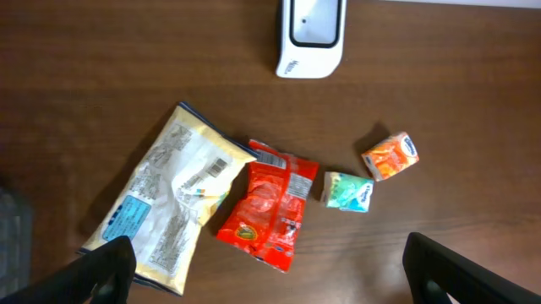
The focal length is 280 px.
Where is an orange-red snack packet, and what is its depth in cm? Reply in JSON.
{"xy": [262, 226], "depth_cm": 37.3}
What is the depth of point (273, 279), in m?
0.408
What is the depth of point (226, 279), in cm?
39.4
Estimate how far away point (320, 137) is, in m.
0.441
